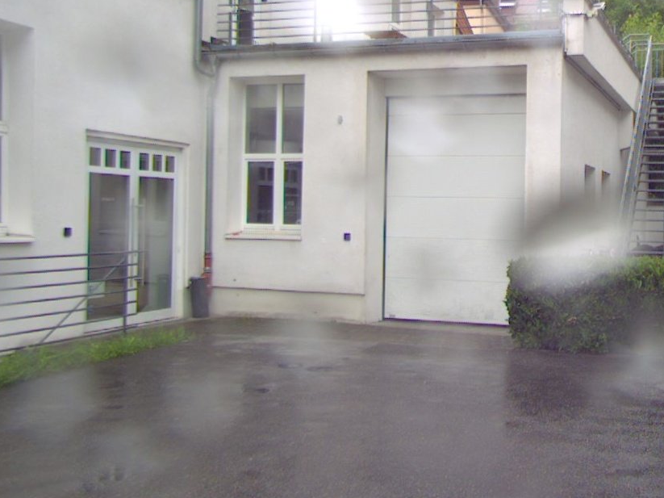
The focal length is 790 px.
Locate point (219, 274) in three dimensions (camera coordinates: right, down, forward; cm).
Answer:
(-169, 36, 1312)

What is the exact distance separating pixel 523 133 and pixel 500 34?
138cm

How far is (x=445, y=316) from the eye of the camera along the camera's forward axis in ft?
39.9

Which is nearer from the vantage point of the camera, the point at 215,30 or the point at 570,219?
the point at 570,219

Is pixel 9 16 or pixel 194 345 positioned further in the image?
pixel 194 345

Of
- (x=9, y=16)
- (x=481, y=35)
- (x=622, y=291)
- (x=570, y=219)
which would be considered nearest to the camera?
(x=622, y=291)

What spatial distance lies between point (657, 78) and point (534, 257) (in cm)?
1063

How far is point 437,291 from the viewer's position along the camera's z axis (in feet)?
40.0

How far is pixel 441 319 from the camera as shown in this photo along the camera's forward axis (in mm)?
12094

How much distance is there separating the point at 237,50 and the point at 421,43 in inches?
120

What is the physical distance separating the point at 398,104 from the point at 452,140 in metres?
1.04

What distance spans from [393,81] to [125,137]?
3896mm

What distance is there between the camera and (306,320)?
12.2 meters

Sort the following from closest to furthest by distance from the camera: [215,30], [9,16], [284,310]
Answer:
[9,16] < [284,310] < [215,30]

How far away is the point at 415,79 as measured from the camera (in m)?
12.1

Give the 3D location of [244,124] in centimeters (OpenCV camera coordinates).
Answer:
(-136, -195, 1347)

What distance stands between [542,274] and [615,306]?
946mm

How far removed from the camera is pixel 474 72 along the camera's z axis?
11.6 meters

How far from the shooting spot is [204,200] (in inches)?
517

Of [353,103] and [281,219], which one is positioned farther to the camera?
[281,219]

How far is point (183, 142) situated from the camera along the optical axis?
1295 centimetres

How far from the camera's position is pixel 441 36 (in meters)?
11.1

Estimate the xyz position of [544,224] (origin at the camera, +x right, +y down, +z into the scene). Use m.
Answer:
(2.91, -0.31, 10.61)
